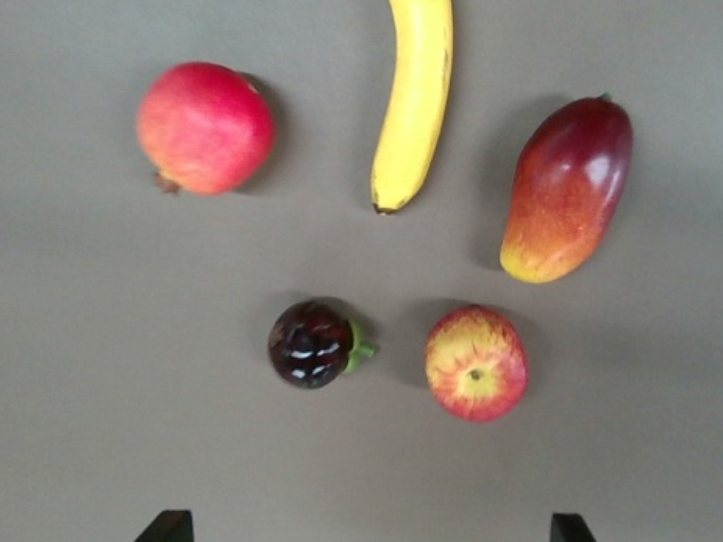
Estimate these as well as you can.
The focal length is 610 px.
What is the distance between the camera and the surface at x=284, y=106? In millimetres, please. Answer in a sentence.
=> It's about 422 millimetres away.
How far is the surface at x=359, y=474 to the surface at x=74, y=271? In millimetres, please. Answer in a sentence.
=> My estimate is 274 millimetres.
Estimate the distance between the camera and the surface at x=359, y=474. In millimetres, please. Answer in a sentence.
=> I'd estimate 494 millimetres.
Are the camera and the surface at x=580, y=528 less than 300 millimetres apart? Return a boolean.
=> True
